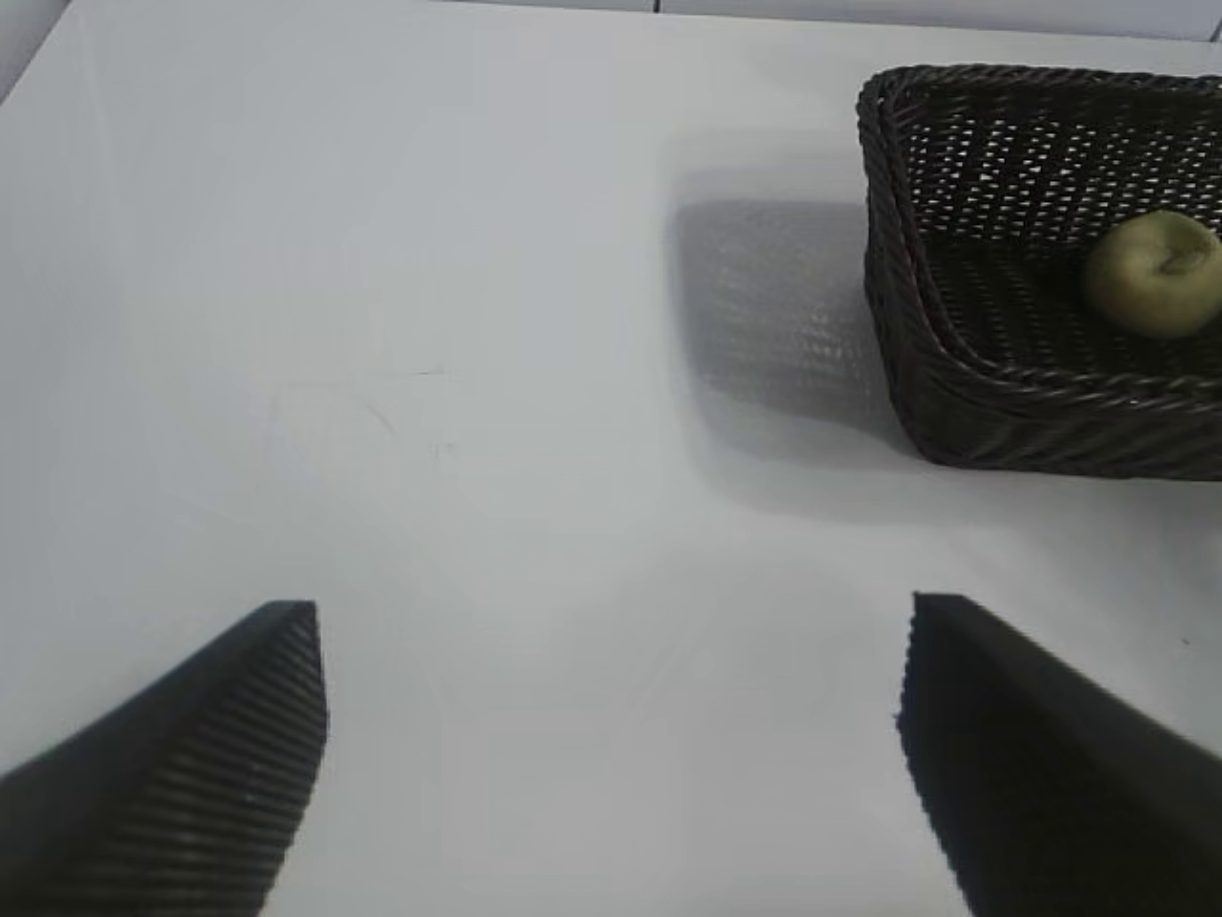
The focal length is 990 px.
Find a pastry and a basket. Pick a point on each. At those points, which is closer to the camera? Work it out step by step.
Pastry: pixel (1156, 274), depth ~ 46.7 cm
Basket: pixel (917, 287), depth ~ 38.0 cm
Depths: 38.0 < 46.7
Answer: basket
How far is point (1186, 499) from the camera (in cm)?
41.6
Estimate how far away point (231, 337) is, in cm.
43.4
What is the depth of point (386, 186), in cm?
50.4
